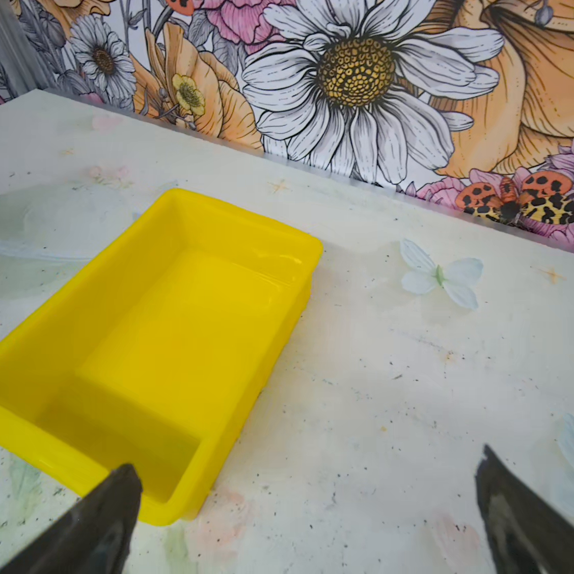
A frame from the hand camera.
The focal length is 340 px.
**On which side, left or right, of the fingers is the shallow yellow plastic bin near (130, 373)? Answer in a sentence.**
Compared with the jaws, the shallow yellow plastic bin near (130, 373) is off to the left.

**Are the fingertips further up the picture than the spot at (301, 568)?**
Yes.

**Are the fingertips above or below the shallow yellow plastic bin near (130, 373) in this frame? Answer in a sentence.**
In the frame, the fingertips are below the shallow yellow plastic bin near (130, 373).

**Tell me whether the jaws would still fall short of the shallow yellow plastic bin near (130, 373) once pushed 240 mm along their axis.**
No.

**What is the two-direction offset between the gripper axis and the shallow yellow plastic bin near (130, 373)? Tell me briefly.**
Move 162 mm to the left and 124 mm down.

